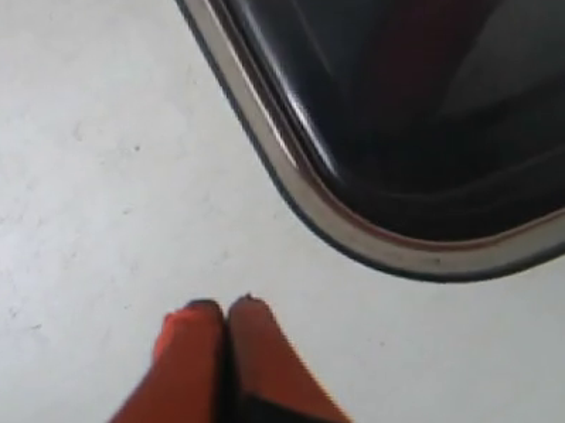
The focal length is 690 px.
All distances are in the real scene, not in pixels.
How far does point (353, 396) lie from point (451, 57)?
120 mm

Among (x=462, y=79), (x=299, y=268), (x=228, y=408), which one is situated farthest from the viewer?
(x=299, y=268)

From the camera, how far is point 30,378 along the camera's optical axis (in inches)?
10.29

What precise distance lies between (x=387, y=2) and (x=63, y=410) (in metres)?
0.188

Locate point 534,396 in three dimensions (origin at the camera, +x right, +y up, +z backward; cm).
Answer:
(8.3, -6.1, -24.7)

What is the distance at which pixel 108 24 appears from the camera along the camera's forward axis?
8.90 inches

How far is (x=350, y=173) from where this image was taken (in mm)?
229

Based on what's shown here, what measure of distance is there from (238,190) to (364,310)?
0.059 m

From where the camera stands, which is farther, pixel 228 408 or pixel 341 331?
pixel 341 331

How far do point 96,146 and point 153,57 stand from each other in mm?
37

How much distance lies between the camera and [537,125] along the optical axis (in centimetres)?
22.1

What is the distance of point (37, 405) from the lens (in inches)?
10.40

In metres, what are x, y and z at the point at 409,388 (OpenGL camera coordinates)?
(0.043, -0.060, -0.250)

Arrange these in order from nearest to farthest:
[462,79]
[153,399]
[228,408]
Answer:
[153,399] → [228,408] → [462,79]

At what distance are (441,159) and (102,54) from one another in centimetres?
11.6

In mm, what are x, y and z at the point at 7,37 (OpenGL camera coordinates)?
(-94, 60, -229)

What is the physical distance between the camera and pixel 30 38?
0.750 ft

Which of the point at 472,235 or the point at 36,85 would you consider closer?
the point at 472,235

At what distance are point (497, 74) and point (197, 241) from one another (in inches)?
4.37

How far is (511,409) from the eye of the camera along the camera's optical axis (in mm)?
249

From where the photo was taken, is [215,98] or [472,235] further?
[215,98]

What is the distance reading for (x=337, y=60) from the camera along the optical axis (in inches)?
8.67

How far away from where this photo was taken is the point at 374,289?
242 mm
